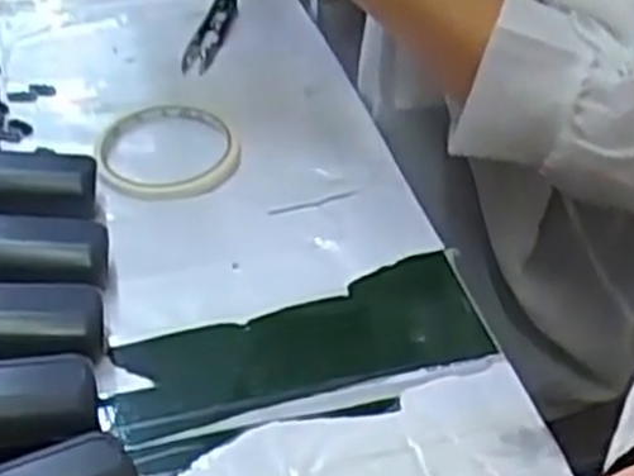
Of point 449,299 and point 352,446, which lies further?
point 449,299

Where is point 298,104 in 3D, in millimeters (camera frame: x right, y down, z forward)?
(-13, -86, 637)

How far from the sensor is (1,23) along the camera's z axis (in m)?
0.69

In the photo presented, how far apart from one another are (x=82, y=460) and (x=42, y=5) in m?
0.43

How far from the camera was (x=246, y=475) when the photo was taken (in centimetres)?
39.5

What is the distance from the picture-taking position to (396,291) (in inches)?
19.78

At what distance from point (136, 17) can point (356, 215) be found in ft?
0.94

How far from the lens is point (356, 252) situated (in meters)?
0.52

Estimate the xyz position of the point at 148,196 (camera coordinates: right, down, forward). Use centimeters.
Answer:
(-9.6, -2.3, 54.6)

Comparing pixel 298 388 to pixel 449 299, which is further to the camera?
pixel 449 299

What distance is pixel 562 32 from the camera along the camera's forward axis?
1.644ft

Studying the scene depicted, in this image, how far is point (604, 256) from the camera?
0.64 metres

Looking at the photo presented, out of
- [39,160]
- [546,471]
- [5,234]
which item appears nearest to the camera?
[546,471]

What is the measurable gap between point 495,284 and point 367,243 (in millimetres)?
160

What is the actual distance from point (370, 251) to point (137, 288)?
124 mm

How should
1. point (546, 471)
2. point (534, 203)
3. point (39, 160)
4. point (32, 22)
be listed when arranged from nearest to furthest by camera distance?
point (546, 471), point (39, 160), point (534, 203), point (32, 22)

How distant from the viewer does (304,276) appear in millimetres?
499

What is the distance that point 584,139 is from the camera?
497mm

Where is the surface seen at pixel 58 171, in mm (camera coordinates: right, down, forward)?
(-139, -36, 515)

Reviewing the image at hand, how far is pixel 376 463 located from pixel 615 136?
0.20m

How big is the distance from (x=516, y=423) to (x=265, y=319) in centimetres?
12.6

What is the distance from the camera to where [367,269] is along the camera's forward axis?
1.666 ft
